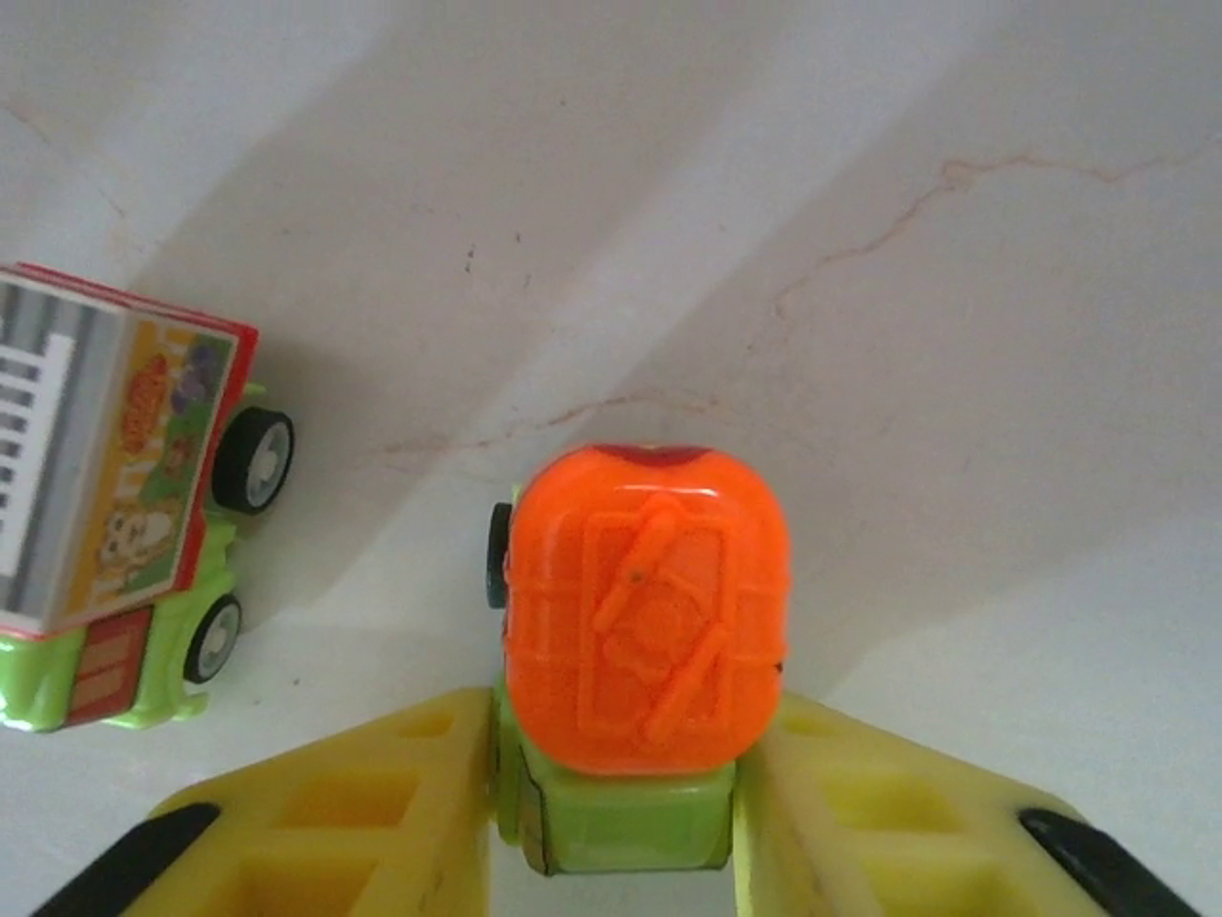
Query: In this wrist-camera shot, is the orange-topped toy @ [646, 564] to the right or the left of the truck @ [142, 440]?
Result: right
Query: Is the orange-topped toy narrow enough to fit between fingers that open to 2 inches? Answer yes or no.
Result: Yes.
